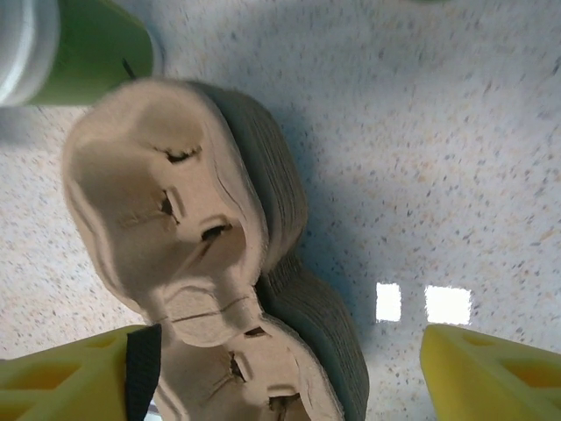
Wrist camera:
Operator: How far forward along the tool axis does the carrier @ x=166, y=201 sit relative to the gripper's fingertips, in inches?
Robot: roughly 4.6 in
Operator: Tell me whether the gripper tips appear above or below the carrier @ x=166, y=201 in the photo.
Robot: below
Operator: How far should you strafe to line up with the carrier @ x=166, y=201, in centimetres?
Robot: 6.9 cm to the left
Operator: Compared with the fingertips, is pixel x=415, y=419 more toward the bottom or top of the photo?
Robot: bottom
